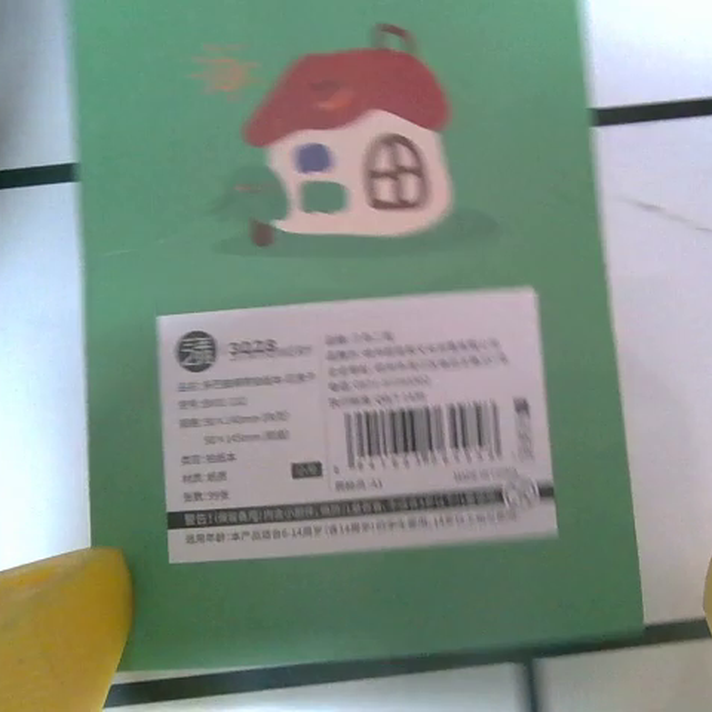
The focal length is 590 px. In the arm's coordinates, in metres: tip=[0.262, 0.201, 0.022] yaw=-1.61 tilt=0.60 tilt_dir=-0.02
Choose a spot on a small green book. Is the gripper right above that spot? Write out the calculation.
Small green book: pixel (331, 178)
Going straight down, the gripper lands at: (417, 575)
Error right in the image ≈ -0.014 m
Error up in the image ≈ 0.068 m
Image right, in the arm's axes = (cos(yaw), sin(yaw)) = (cos(-1.61), sin(-1.61)) = (-0.039, -0.999)
Image up, in the arm's axes = (-sin(yaw), cos(yaw)) = (0.999, -0.039)
Move = error right × image right + error up × image up = -0.014 × (-0.039, -0.999) + 0.068 × (0.999, -0.039) = (0.068, 0.011) m
Goal = tip + move = (0.262, 0.201) + (0.068, 0.011) = (0.330, 0.212) m
Length of the move = √(0.068² + 0.011²) = 0.069 m
Lined up (within 0.02 m)? 0.069 ≥ 0.02, so no
